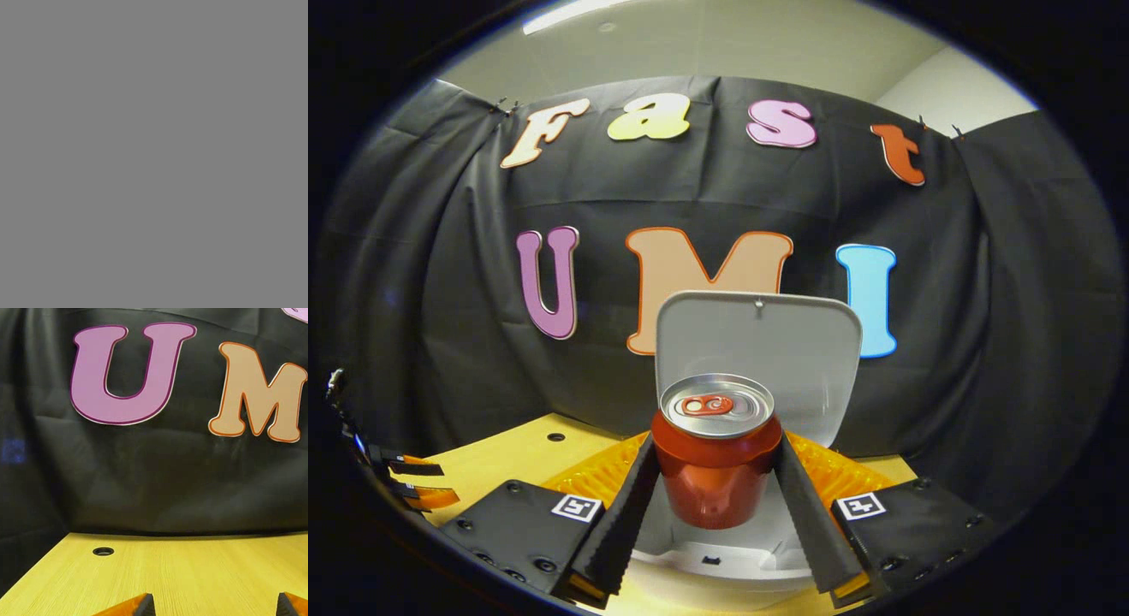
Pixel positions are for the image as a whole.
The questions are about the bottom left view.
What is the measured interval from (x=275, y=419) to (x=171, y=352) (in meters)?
0.338

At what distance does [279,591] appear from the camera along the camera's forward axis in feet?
1.019

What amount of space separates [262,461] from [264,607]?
1.402 feet

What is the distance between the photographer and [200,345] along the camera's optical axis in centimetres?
53.2

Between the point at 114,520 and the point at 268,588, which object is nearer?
the point at 268,588

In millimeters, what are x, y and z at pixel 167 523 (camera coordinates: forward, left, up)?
(602, -33, -181)

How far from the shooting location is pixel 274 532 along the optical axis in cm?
62.7

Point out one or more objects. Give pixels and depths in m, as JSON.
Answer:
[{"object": "bare wooden desktop", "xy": [203, 571], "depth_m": 0.417}]

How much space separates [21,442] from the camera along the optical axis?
0.533 metres

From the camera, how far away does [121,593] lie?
33.8 cm

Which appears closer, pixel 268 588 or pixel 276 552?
pixel 268 588

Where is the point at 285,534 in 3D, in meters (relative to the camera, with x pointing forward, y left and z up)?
(0.626, -0.403, -0.252)

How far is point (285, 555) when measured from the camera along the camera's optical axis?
18.61 inches

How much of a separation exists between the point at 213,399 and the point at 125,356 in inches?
9.65

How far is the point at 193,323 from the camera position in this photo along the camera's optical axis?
1.710 feet

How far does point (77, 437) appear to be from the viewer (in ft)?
1.809

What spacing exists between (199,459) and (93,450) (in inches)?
10.06
